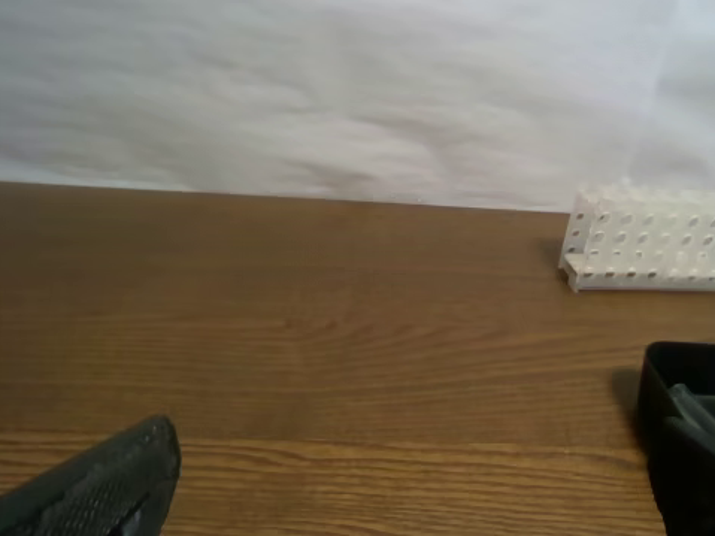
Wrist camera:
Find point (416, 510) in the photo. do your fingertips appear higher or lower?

In the photo, the fingertips appear higher than point (416, 510).

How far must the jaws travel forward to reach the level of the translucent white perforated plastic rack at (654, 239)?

Around 355 mm forward.

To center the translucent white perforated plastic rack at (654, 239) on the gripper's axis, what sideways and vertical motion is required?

To line the gripper up with the translucent white perforated plastic rack at (654, 239) in its own frame, it should move 219 mm to the right and 102 mm down.

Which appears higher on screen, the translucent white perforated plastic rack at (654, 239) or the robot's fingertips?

In the picture, the translucent white perforated plastic rack at (654, 239) appears higher than the robot's fingertips.

